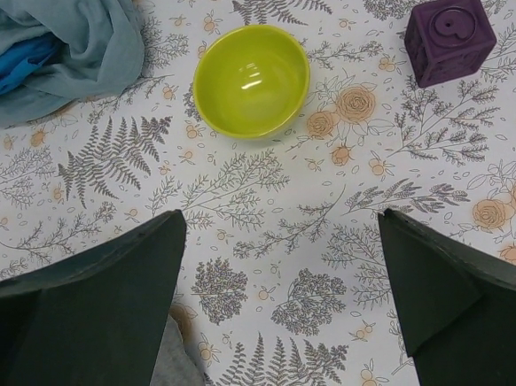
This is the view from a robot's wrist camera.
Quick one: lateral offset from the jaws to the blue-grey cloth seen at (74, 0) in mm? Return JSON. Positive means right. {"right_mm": -207}
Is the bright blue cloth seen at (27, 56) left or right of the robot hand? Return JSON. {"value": "left"}
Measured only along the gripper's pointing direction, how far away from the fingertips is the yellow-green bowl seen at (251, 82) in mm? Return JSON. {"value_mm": 216}
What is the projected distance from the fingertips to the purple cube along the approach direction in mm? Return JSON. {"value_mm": 194}
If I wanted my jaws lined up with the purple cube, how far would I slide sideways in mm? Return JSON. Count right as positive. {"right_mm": 140}
